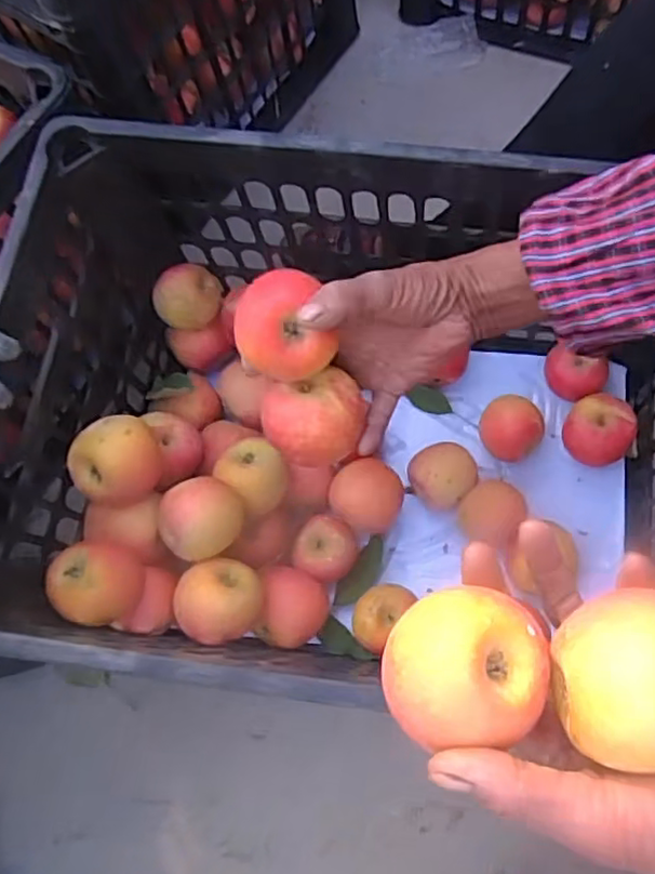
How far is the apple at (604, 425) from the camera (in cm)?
62.7
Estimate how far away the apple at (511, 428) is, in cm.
63.2
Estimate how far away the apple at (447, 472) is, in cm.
62.5
